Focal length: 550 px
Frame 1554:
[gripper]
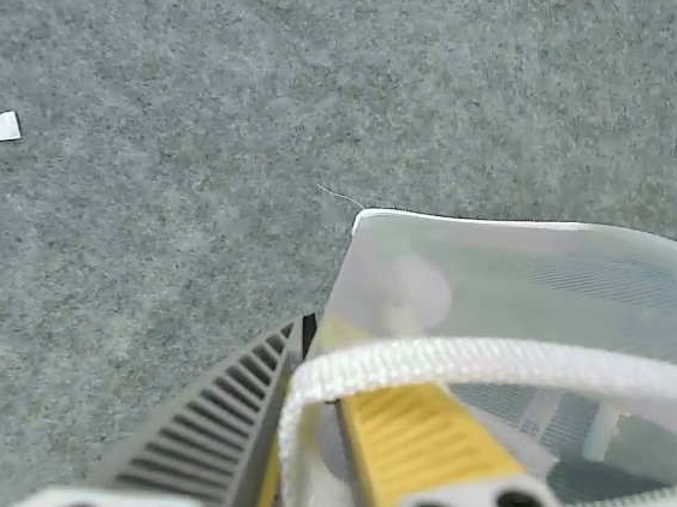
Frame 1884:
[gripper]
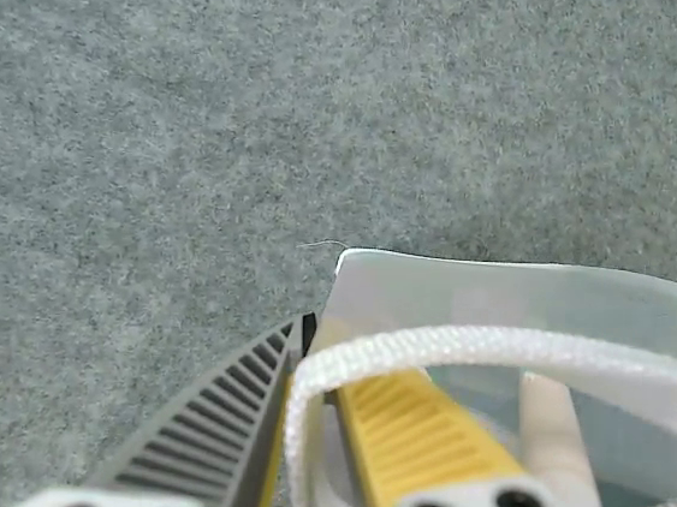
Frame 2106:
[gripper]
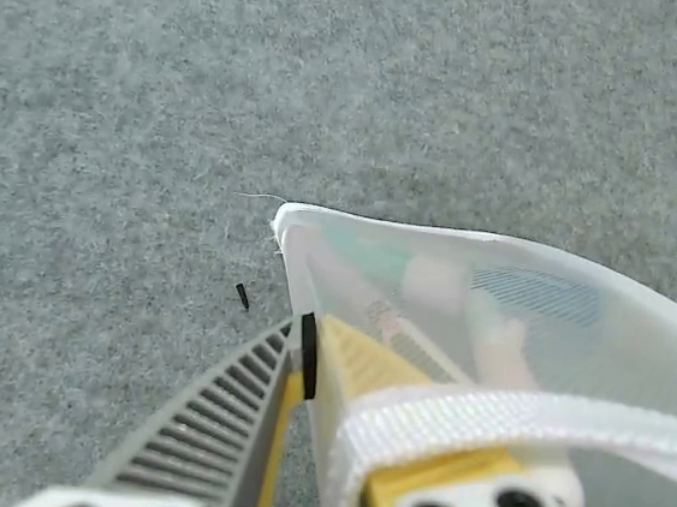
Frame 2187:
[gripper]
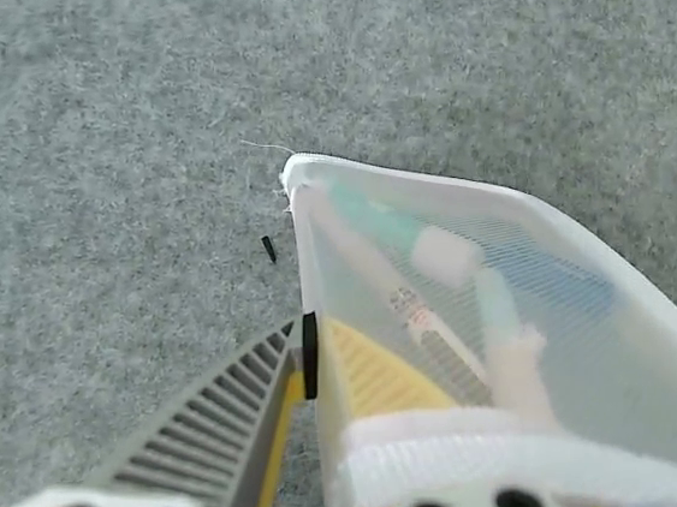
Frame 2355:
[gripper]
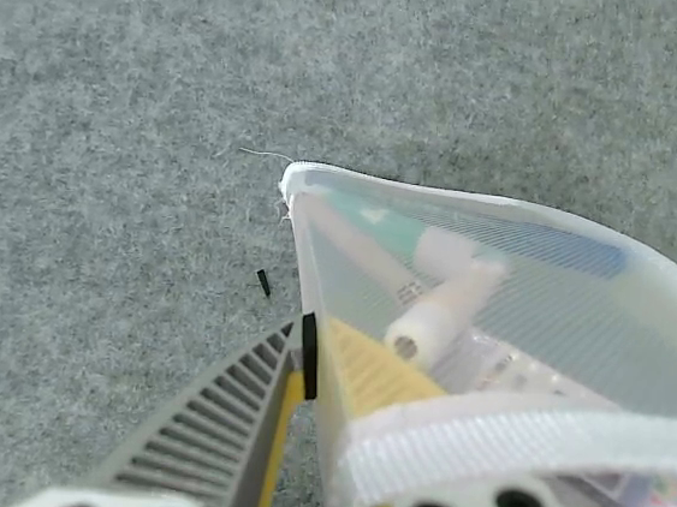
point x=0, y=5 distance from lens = 21.5 cm
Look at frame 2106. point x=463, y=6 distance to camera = 34.4 cm
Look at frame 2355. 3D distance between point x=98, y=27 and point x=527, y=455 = 22.5 cm
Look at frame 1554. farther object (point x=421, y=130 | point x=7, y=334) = point x=421, y=130
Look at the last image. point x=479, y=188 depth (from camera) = 26.4 cm
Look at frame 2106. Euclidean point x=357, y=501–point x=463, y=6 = 33.1 cm
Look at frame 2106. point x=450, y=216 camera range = 30.5 cm
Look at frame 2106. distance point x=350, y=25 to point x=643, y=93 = 22.4 cm
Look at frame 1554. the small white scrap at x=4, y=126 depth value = 23.2 cm
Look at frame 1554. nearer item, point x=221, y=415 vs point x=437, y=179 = point x=221, y=415
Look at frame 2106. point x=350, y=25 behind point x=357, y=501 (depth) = 22.4 cm
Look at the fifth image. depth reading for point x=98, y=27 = 22.4 cm
